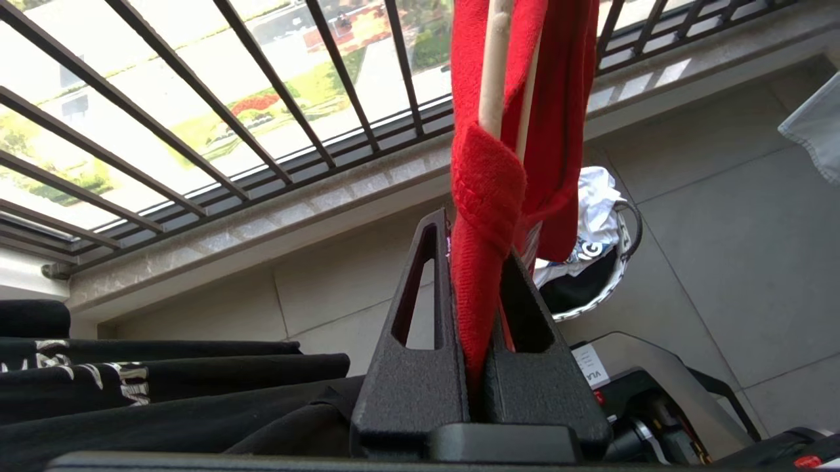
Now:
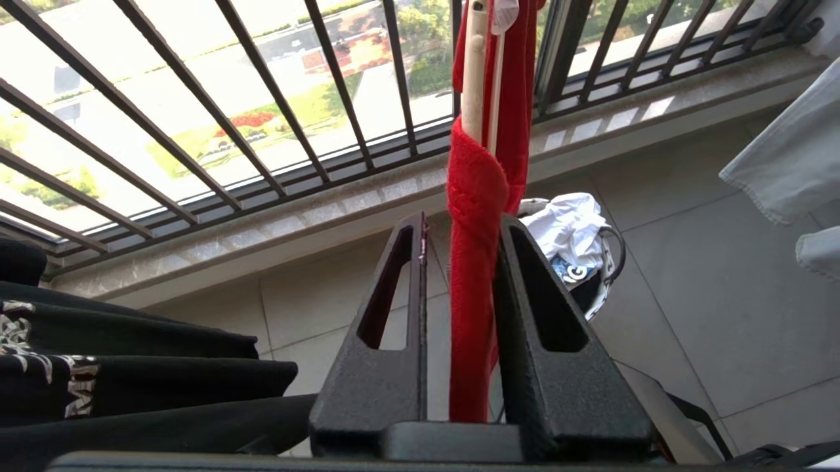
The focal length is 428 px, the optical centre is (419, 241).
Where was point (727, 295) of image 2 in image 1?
[748, 265]
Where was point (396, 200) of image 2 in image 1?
[404, 182]
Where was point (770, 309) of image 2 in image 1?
[794, 277]
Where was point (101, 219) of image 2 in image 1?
[110, 217]
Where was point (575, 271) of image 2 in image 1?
[590, 248]
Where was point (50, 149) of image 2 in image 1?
[53, 150]
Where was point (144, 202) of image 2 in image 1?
[151, 197]
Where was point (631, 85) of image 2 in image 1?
[645, 49]
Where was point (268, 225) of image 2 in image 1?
[276, 213]
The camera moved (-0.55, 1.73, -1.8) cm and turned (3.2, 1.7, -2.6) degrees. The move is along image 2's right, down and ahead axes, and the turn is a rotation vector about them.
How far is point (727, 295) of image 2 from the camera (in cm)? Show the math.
Same point in image 1: (748, 265)
Lens distortion: small
Without the rotation = (748, 265) rotated by (-3.2, -1.7, 2.6) degrees = (728, 303)
Disparity in y = 303 − 295 = 8 px, too small to triangulate
Depth ≈ 133.1 cm
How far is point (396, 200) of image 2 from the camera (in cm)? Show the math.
Same point in image 1: (404, 182)
Lens distortion: small
Without the rotation = (404, 182) rotated by (-3.2, -1.7, 2.6) degrees = (394, 205)
Disparity in y = 205 − 200 = 5 px, too small to triangulate
Depth ≈ 126.1 cm
